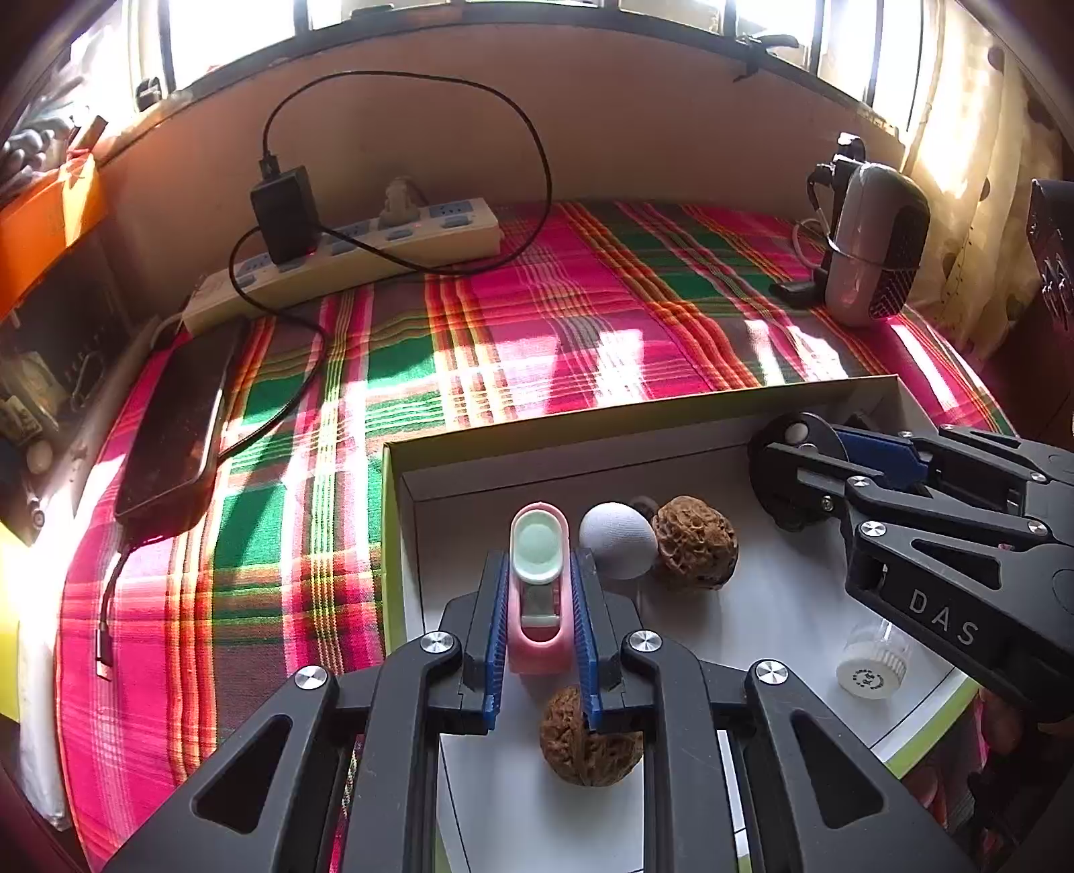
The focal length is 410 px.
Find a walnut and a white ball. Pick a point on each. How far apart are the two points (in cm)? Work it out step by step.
Walnut: pixel (584, 739), depth ~ 8.2 cm
White ball: pixel (618, 538), depth ~ 11.8 cm
Difference across the image ~ 4.6 cm
Depth difference = 11.8 - 8.2 = 3.6 cm
Distance = sqrt(difference across the image**2 + depth difference**2) = sqrt(4.6**2 + 3.6**2) = 5.8 cm
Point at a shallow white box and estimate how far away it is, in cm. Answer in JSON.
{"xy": [672, 430], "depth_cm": 14.6}
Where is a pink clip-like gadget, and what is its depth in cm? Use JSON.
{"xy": [539, 591], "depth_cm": 10.7}
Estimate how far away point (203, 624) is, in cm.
11.4
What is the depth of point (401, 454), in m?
0.126
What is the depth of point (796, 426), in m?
0.142
